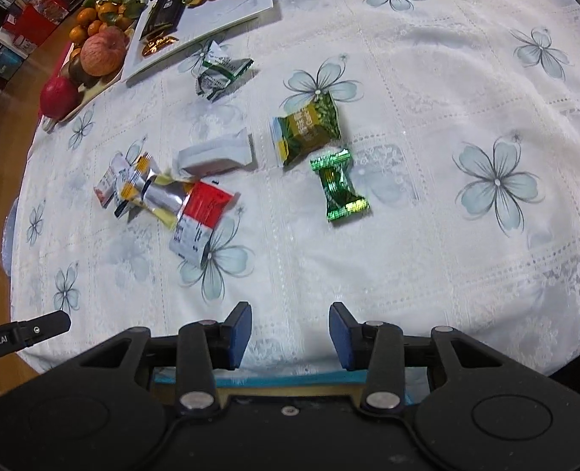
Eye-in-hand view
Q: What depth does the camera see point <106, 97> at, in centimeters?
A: Maybe 41 cm.
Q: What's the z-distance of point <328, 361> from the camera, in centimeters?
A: Roughly 23 cm from the viewpoint.
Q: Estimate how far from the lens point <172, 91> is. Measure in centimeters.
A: 36 cm, roughly.
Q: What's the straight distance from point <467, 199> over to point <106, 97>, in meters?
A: That's roughly 0.51 m.
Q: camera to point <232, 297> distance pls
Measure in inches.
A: Depth: 10 in.
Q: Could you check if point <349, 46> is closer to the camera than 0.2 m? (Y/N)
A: N
